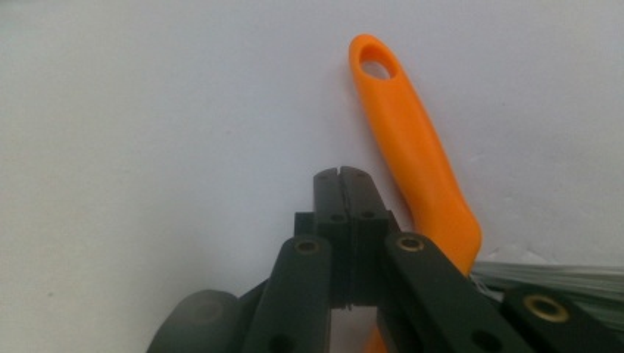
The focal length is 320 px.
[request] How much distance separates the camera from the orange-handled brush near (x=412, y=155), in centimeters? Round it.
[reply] 10
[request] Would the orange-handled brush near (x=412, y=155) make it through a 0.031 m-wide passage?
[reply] Yes.
